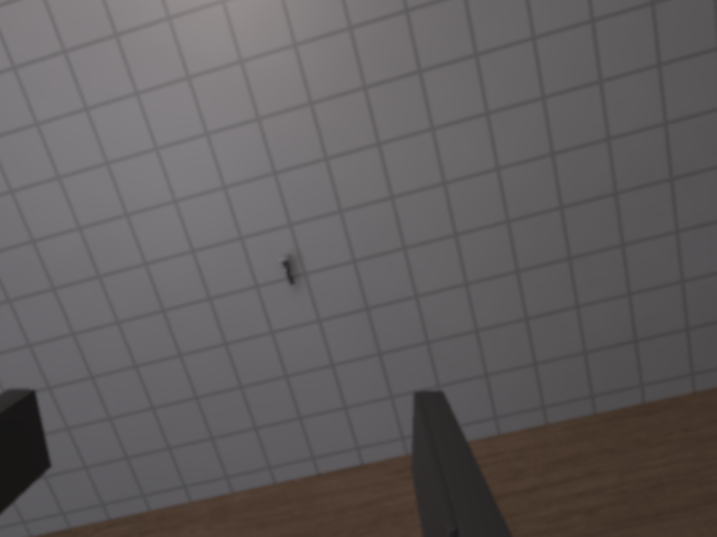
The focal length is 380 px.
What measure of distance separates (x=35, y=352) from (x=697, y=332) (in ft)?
1.948

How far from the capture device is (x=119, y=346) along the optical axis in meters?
0.342

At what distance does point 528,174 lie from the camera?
0.307m

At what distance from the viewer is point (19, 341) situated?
1.120ft

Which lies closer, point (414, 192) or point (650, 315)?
point (414, 192)

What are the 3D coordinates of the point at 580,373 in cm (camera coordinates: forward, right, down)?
(34.4, 19.9, 9.4)

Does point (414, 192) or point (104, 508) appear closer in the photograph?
point (414, 192)

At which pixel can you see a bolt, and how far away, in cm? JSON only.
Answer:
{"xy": [286, 268], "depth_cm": 31.7}

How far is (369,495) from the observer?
1.380m

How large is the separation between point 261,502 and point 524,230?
147.9 centimetres

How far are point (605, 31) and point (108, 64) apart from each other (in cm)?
38.3

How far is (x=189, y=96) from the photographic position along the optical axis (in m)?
0.295

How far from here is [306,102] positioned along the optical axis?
295mm

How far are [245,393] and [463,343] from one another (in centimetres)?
20.5

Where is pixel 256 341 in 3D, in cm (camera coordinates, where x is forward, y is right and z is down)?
(34.0, -9.2, 6.6)

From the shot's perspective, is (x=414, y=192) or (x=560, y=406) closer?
(x=414, y=192)

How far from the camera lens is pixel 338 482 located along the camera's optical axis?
1.370 metres

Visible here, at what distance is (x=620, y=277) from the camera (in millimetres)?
325
